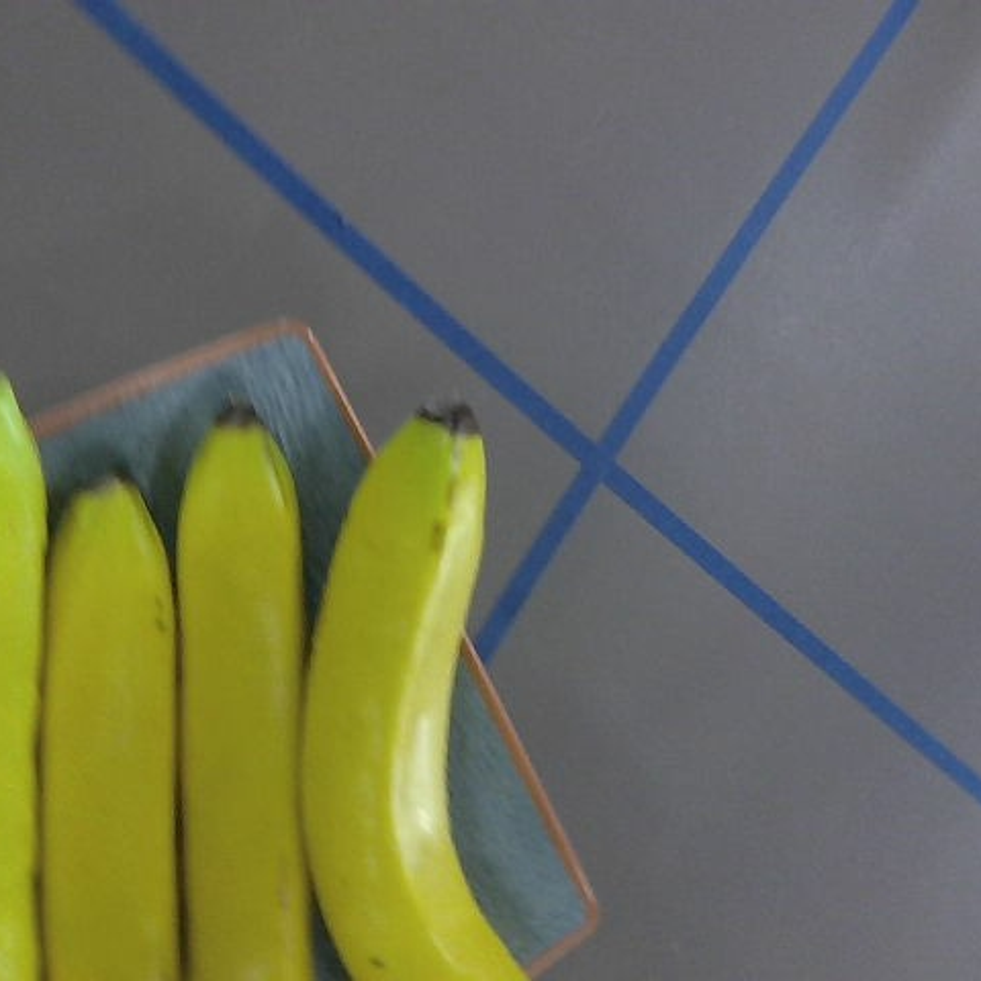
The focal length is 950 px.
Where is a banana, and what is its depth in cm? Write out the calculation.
Location: (111, 679)
Opposite edges: (41, 730), (174, 729)
Apparent size = sqrt((174 - 41)**2 + (730 - 729)**2) = 133 px
Actual size ~ 3.5 cm
Depth = focal length * actual size / apparent size = 950 * 3.5 / 133 = 25.0 cm
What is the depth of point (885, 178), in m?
0.422
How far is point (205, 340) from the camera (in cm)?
32.6
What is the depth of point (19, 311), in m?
0.306
